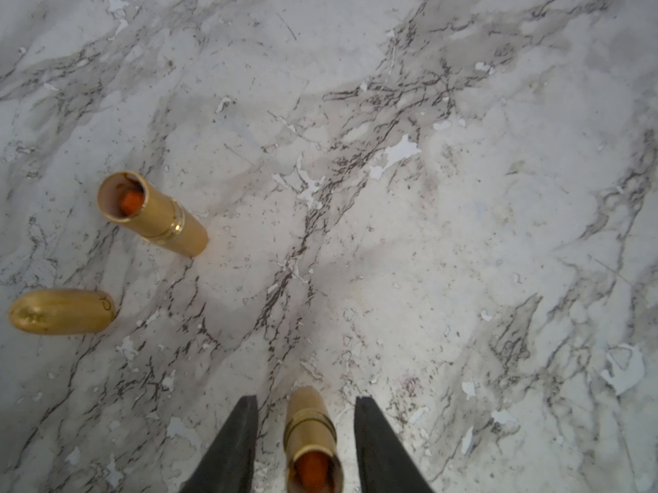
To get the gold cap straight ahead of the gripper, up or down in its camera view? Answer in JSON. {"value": "up"}
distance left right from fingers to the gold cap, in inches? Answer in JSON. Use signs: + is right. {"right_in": -3.7}
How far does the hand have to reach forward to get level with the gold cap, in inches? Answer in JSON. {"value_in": 1.0}
